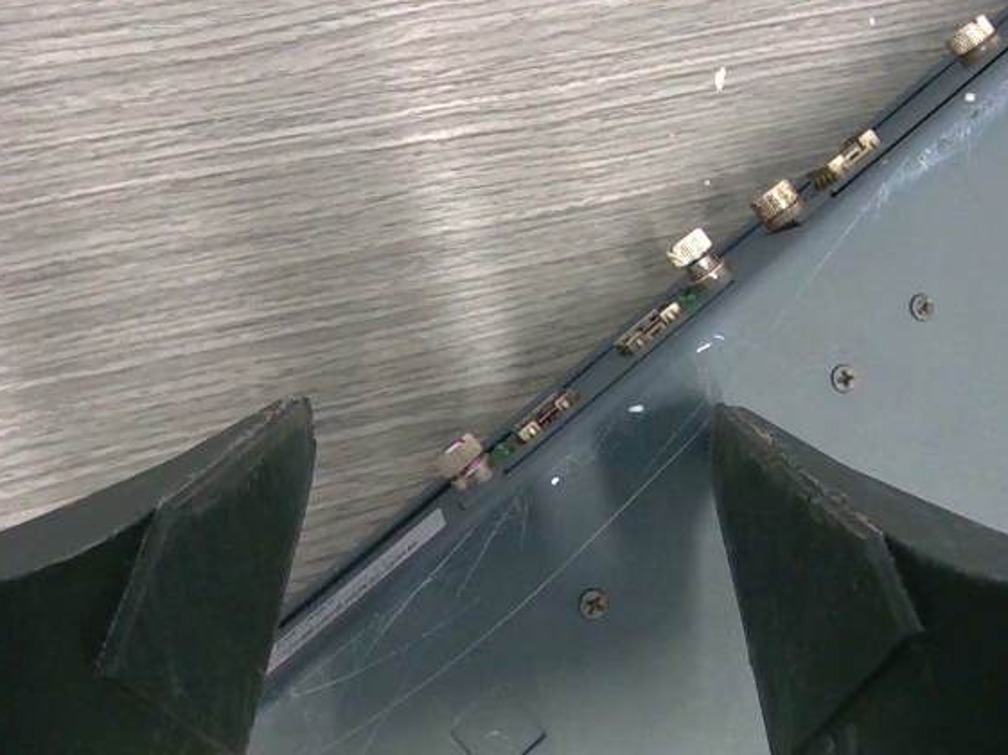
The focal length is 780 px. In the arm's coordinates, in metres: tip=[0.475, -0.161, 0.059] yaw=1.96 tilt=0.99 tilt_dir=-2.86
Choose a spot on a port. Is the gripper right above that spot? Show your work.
Port: pixel (541, 417)
Spot straight below the gripper: (485, 419)
Error right in the image ≈ 0.010 m
Error up in the image ≈ 0.000 m
Image right, in the arm's axes = (cos(yaw), sin(yaw)) = (cos(1.96), sin(1.96)) = (-0.379, 0.925)
Image up, in the arm's axes = (-sin(yaw), cos(yaw)) = (-0.925, -0.379)
Move = error right × image right + error up × image up = 0.010 × (-0.379, 0.925) + 0.000 × (-0.925, -0.379) = (-0.004, 0.009) m
Target = tip + move = (0.475, -0.161) + (-0.004, 0.009) = (0.471, -0.152) m
Distance to move = √((-0.004)² + 0.009²) = 0.010 m
Lined up (within 0.02 m)? 0.010 < 0.02, so yes
